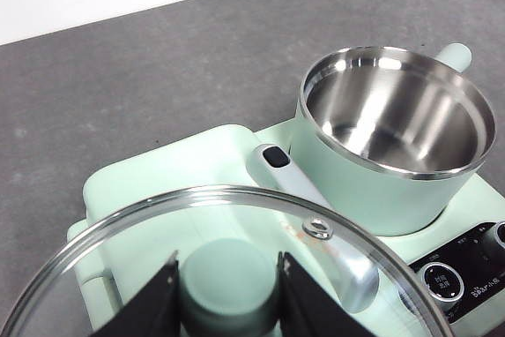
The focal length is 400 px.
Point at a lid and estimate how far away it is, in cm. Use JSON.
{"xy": [229, 243], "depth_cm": 11.2}
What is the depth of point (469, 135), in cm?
35.1
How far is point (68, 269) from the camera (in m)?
0.153
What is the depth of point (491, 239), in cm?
33.9
